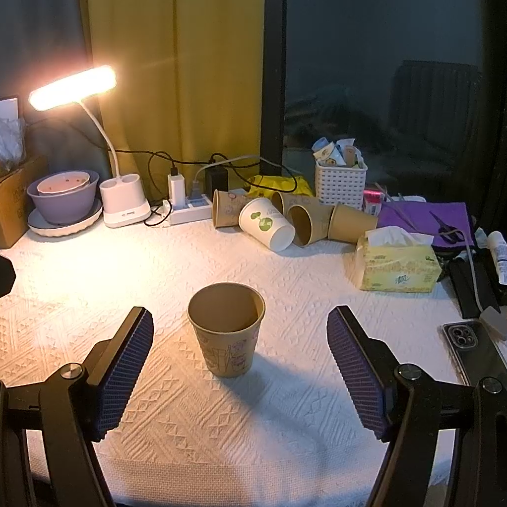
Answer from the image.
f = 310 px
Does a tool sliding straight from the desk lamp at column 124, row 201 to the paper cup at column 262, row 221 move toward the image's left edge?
No.
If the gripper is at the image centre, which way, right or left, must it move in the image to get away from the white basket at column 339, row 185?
Left.
